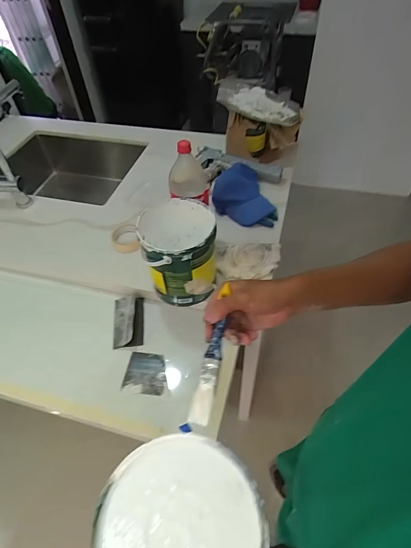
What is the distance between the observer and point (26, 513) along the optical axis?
2.088 meters

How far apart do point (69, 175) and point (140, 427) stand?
1.316m

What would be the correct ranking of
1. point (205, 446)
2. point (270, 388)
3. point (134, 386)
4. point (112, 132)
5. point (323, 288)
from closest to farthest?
point (205, 446) → point (323, 288) → point (134, 386) → point (112, 132) → point (270, 388)

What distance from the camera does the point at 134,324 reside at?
32.68 inches

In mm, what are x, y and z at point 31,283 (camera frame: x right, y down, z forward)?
(-509, 26, 971)

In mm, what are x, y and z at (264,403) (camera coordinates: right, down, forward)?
(270, 588, 1514)

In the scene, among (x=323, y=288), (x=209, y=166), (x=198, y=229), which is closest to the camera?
(x=323, y=288)

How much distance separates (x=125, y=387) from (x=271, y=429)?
3.279ft

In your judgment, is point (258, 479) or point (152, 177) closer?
point (152, 177)

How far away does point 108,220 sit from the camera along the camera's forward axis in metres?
1.094

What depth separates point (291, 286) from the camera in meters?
0.457

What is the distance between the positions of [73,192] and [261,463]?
153.7 cm

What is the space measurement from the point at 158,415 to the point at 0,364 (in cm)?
38.5

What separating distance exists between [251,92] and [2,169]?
0.859m

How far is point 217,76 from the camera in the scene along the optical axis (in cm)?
235.6

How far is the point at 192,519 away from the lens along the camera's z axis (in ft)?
1.108

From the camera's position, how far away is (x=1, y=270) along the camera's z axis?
99.5 centimetres

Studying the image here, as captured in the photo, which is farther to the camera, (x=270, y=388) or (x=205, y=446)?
(x=270, y=388)

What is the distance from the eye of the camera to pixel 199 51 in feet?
6.948

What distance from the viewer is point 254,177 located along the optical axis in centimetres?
112.3

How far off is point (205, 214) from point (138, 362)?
38.6 centimetres

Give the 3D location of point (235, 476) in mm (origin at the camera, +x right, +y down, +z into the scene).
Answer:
(32, 213, 349)

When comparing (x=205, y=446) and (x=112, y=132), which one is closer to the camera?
(x=205, y=446)
